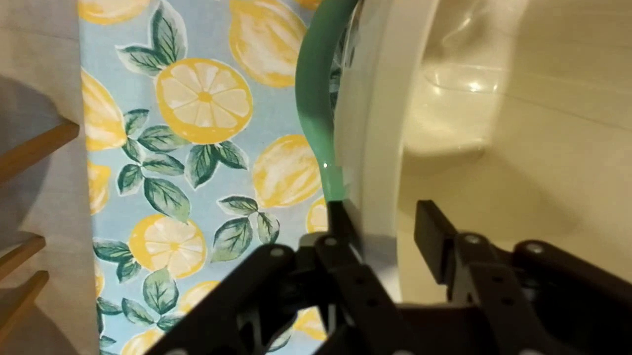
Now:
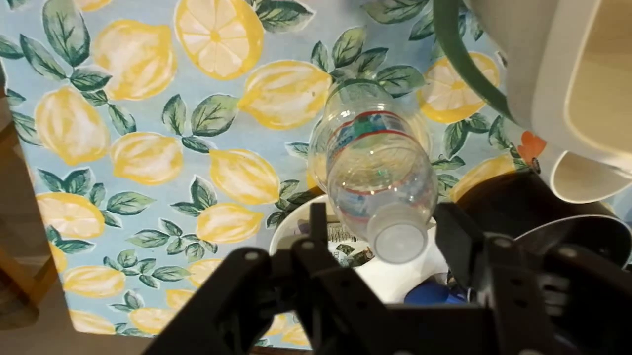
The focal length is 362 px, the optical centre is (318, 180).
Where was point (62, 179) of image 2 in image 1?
out of view
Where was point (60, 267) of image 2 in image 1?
out of view
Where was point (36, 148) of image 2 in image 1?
out of view
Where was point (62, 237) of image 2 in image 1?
out of view
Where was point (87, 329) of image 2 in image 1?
out of view
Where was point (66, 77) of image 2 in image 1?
[154, 323]
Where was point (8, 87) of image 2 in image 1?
[103, 334]
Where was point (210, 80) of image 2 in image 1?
hidden
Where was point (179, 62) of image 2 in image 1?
hidden
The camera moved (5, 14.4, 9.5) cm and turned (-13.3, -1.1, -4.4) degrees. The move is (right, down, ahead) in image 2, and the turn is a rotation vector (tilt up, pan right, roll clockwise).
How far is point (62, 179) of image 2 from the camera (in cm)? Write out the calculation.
In image 1: out of view, so can't triangulate
Estimated depth ≈ 40.4 cm
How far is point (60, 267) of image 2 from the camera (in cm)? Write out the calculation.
In image 1: out of view, so can't triangulate
Estimated depth ≈ 49.2 cm
